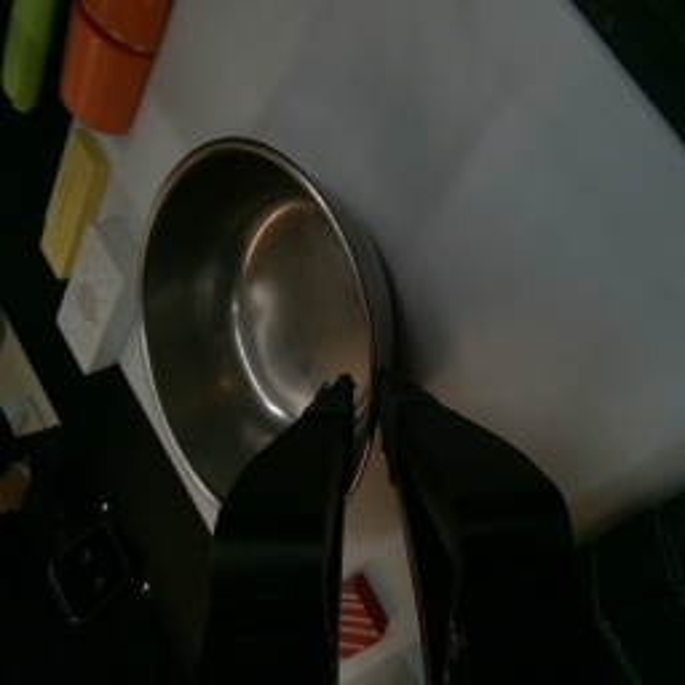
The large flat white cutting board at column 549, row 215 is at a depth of 14.5 centimeters.
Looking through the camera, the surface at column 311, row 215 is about 16.9 centimeters away.
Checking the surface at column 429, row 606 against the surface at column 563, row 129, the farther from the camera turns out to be the surface at column 563, row 129.
